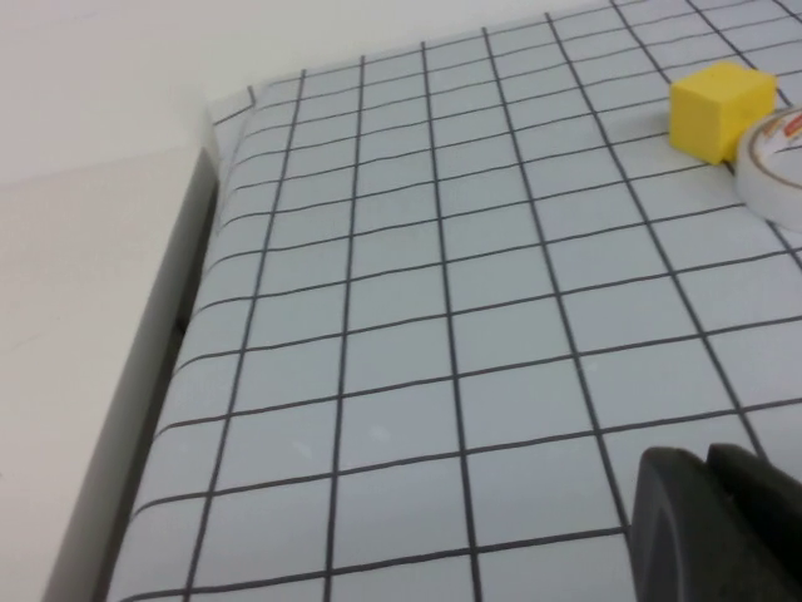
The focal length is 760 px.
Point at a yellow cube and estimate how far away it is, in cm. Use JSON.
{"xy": [724, 97], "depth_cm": 36.6}
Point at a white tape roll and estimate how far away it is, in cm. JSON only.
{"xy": [767, 191], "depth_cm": 33.9}
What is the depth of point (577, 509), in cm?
24.7
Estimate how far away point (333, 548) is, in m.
0.26
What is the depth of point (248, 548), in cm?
26.4
